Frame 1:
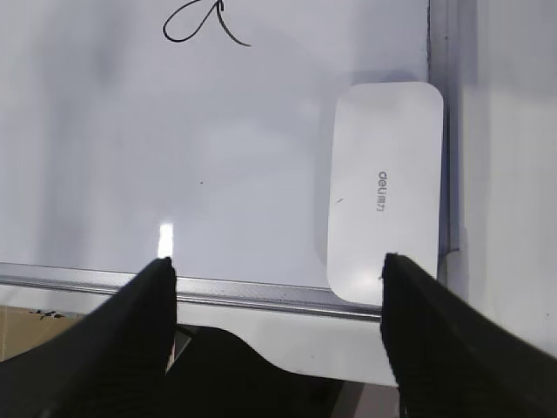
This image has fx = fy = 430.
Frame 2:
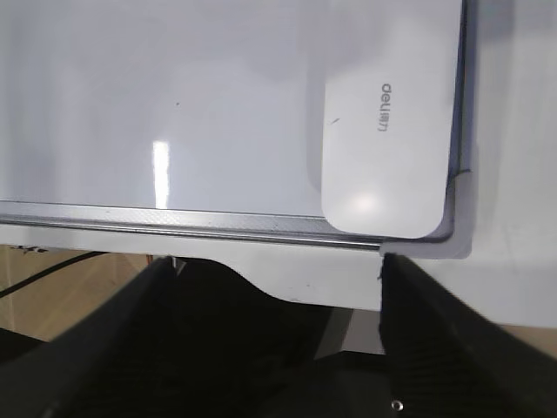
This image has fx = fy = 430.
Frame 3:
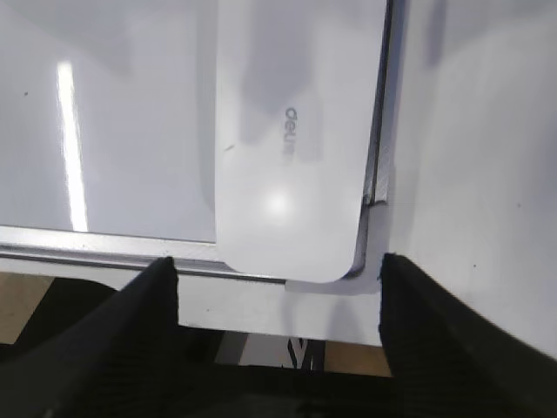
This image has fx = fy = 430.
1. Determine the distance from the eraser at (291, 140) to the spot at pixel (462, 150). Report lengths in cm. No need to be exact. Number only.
9
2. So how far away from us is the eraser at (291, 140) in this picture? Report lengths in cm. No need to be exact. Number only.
17
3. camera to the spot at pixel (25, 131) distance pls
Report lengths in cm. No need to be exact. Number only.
22
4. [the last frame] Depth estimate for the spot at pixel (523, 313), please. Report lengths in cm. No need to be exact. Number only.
22
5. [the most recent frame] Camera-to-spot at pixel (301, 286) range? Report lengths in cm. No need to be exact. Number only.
21
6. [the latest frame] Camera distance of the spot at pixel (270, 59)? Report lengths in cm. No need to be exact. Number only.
16
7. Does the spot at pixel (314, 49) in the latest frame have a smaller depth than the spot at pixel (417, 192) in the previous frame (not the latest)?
yes
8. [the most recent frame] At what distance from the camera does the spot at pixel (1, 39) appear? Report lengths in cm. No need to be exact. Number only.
21
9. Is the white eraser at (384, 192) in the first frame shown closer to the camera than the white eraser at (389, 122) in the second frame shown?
no
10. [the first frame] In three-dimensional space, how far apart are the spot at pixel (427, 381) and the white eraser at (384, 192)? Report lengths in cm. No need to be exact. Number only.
16
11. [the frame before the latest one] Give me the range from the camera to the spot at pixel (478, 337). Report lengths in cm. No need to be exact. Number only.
8
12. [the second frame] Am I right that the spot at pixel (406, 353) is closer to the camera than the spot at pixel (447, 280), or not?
yes
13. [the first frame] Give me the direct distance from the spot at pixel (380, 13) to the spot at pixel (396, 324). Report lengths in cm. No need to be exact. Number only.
24
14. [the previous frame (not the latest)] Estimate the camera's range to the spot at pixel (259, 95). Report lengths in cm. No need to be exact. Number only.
26
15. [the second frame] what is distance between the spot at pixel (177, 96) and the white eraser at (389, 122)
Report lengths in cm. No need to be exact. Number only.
14
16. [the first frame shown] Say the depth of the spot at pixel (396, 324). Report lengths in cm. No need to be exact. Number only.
11
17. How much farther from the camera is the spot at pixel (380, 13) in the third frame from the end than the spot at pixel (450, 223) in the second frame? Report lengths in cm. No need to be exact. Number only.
6
